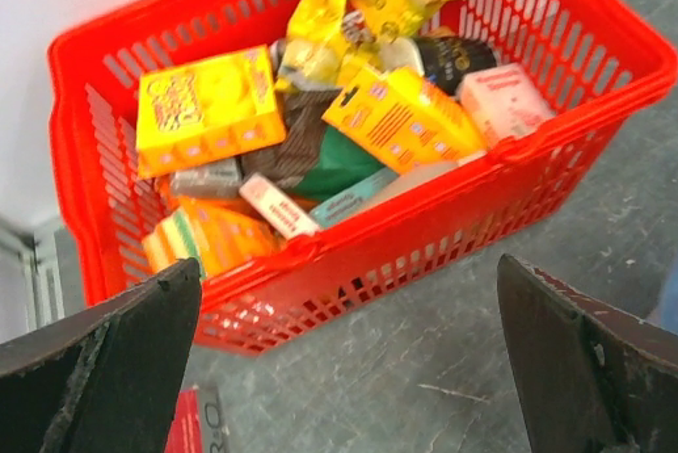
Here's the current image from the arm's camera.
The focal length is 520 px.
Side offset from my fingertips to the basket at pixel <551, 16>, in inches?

I'd say 7.2 inches right.

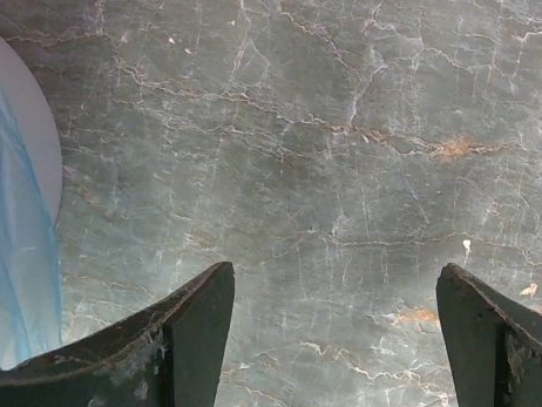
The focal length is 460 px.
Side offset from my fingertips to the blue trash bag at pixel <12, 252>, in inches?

I'd say 6.1 inches left.

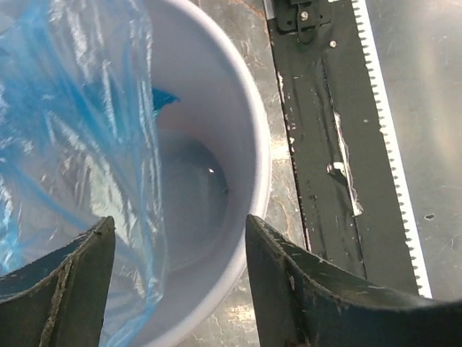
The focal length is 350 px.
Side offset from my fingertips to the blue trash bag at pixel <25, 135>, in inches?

I'd say 3.7 inches left.

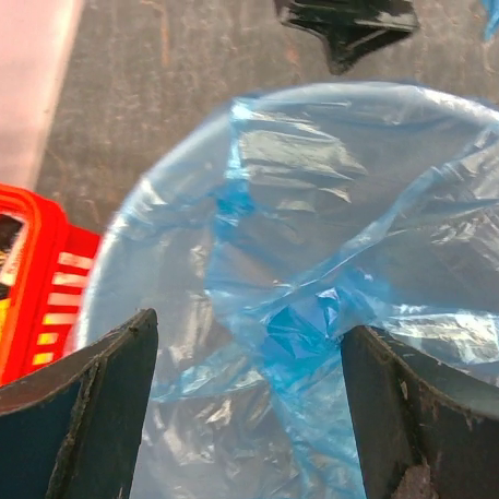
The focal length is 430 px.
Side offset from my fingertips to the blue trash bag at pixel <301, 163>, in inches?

I'd say 1.0 inches right.

